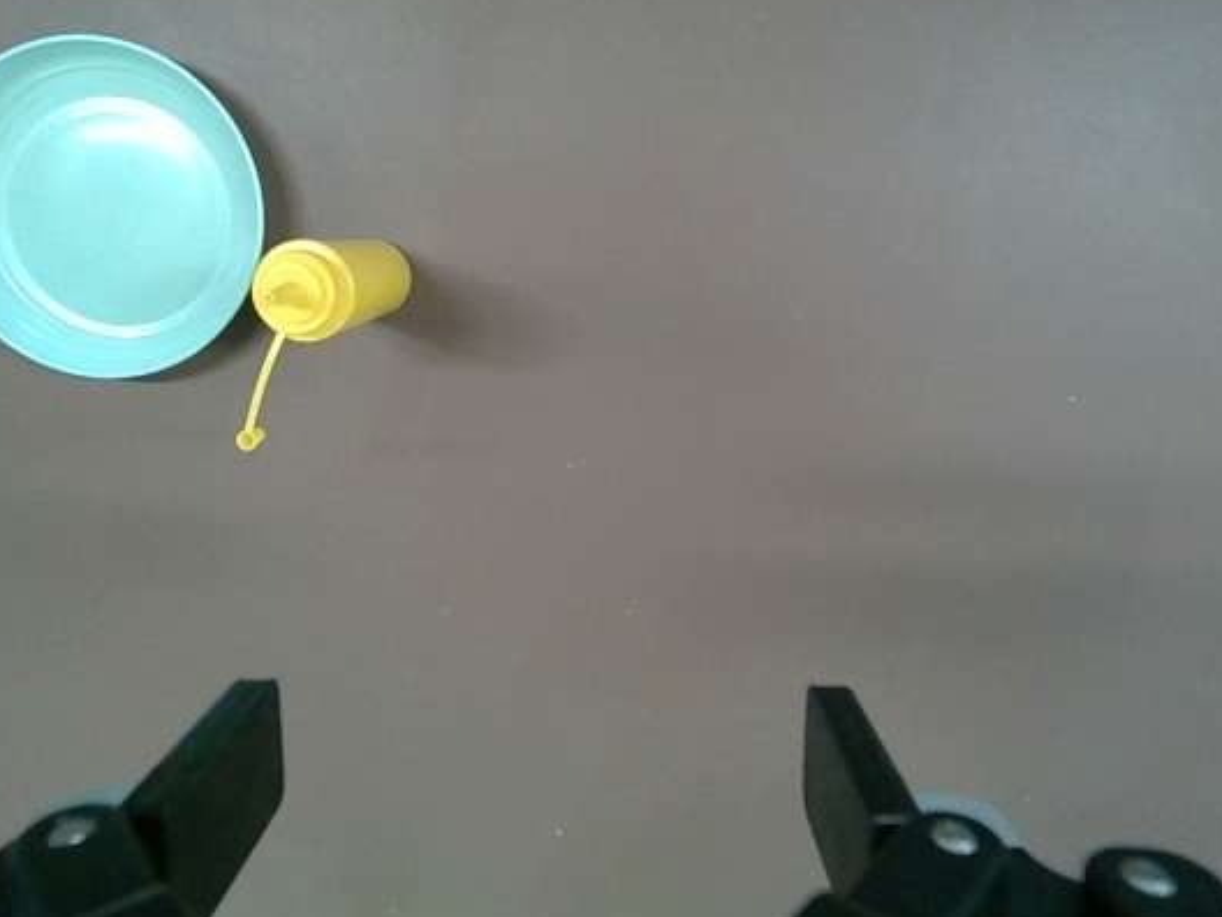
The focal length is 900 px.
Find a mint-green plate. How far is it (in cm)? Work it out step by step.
Position in the image: (91, 184)
Opposite edges: (94, 35), (94, 376)
Apparent size = 376 - 35 = 341 px
True size: about 19.9 cm
Depth = focal length * true size / apparent size = 900 * 19.9 / 341 = 52.5 cm
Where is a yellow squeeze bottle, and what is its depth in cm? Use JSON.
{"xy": [318, 288], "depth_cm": 40.9}
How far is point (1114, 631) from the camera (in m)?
0.593
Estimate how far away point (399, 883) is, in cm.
62.6
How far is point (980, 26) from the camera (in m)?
0.529
